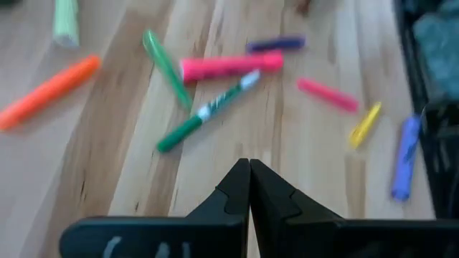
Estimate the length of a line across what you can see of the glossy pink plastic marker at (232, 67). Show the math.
Actual span ≈ 1.9 cm
Edge pixels: (231, 56), (233, 75)
Apparent span = √((233 - 231)² + (75 - 56)²) = 19 px
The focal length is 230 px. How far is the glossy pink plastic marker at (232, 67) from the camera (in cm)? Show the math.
Depth = focal length · actual span / apparent span = 230 · 1.9 / 19 = 23.0 cm
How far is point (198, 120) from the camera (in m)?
0.213
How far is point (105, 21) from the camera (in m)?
0.226
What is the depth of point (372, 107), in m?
0.311
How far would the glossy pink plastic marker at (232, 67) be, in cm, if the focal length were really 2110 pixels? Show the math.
Depth = focal length · actual span / apparent span = 2110 · 1.9 / 19 = 211.0 cm
